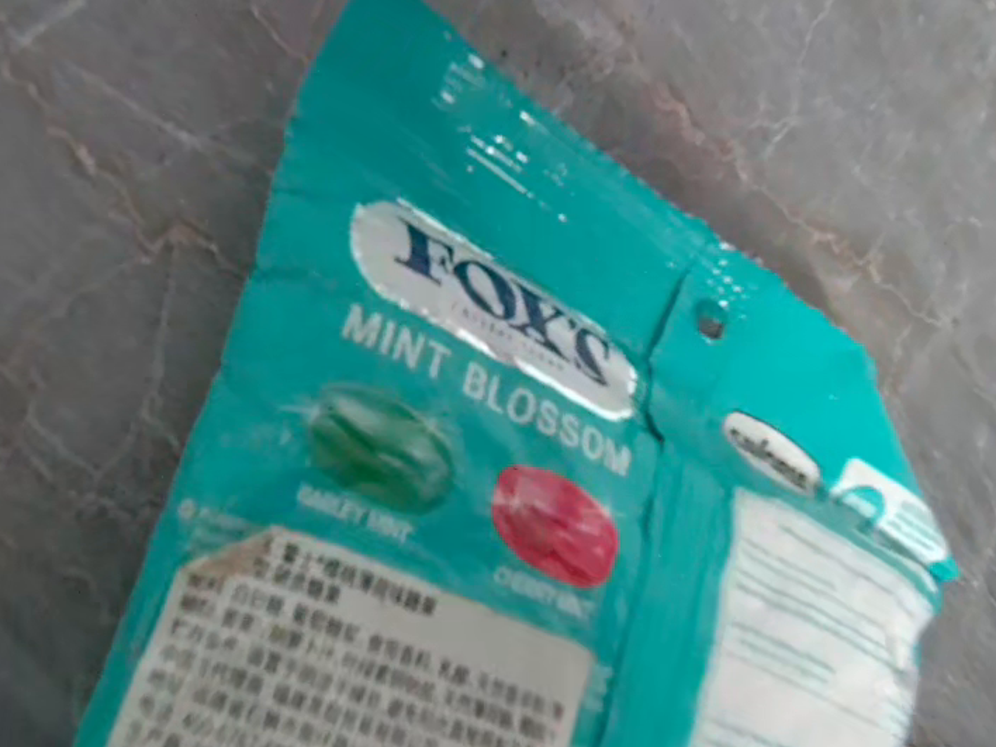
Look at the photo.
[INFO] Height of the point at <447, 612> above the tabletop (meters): 0.02
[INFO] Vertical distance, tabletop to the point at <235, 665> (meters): 0.02
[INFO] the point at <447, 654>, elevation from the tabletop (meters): 0.02
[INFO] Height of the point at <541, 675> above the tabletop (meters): 0.02
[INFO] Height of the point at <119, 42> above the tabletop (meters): 0.00
